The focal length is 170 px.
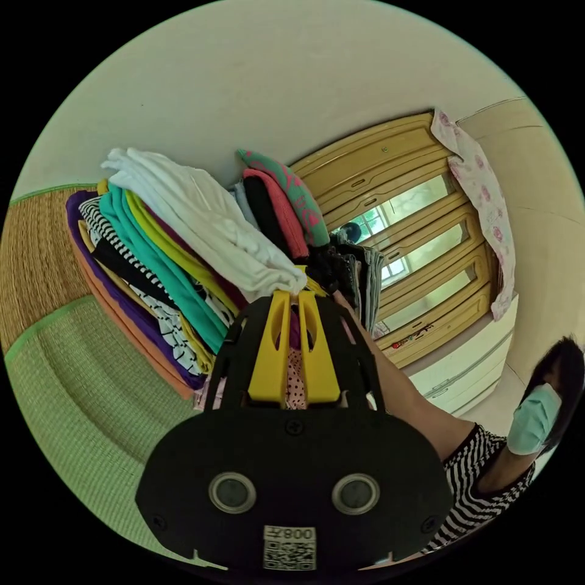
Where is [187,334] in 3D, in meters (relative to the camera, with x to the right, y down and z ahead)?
(-0.253, 0.090, 0.355)

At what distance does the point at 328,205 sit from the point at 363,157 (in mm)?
534

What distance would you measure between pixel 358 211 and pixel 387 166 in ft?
1.654

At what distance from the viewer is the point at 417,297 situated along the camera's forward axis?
1460mm

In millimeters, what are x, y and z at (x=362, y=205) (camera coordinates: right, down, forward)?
(552, -730, 1192)

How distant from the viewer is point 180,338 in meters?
0.362

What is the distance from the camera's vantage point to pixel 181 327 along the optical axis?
0.356 metres

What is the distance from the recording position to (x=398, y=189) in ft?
3.590

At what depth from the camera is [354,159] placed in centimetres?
107.3

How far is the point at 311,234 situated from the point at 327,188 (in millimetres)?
591

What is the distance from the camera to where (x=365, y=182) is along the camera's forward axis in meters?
1.126

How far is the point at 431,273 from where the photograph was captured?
4.472ft

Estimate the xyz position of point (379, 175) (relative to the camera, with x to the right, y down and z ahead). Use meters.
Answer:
(0.696, -0.987, 1.084)

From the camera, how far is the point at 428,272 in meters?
1.366

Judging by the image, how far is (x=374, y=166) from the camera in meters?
1.066
